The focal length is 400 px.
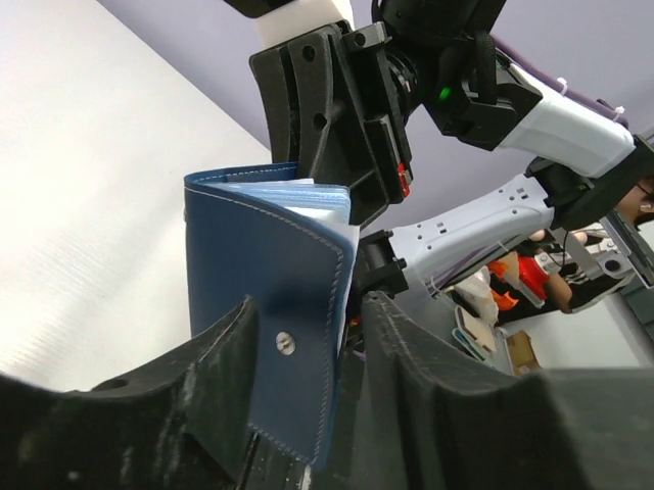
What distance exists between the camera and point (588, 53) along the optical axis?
618 mm

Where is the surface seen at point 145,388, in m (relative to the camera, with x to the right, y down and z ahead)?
(-0.029, 0.022, 0.063)

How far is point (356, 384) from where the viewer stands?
1.817 ft

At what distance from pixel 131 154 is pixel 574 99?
512mm

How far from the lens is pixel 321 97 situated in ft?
0.644

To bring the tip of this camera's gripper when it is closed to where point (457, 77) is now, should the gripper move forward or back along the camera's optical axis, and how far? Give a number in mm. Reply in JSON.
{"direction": "forward", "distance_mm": 132}

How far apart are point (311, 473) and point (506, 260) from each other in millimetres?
818

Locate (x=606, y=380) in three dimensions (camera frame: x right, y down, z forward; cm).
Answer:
(2.3, 1.1, 3.3)

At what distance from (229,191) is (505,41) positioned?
644 mm

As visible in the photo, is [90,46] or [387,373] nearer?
[387,373]

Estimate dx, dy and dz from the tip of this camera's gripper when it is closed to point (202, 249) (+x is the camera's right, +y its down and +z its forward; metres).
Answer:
(-0.044, -0.019, 0.011)

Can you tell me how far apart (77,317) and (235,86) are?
1.722 ft

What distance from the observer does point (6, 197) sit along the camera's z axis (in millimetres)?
373

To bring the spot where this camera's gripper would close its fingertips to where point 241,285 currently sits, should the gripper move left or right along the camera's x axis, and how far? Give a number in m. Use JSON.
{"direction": "left", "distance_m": 0.028}

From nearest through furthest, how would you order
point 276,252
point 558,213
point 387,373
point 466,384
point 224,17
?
point 466,384, point 387,373, point 276,252, point 558,213, point 224,17

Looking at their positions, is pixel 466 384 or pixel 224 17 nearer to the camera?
pixel 466 384

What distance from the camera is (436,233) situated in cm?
50.2

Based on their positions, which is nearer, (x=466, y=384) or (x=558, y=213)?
(x=466, y=384)

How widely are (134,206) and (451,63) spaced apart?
1.239 ft

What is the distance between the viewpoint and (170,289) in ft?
1.438

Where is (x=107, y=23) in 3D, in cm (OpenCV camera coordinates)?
(-36.0, -36.7, 64.1)

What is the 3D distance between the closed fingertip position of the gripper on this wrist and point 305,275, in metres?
0.013

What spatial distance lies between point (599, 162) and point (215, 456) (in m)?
0.461

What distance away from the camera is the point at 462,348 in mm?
816

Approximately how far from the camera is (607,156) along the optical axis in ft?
1.324

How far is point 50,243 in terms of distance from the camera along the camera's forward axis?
376 millimetres

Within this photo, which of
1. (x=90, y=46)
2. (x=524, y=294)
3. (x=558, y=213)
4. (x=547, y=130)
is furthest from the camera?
(x=524, y=294)
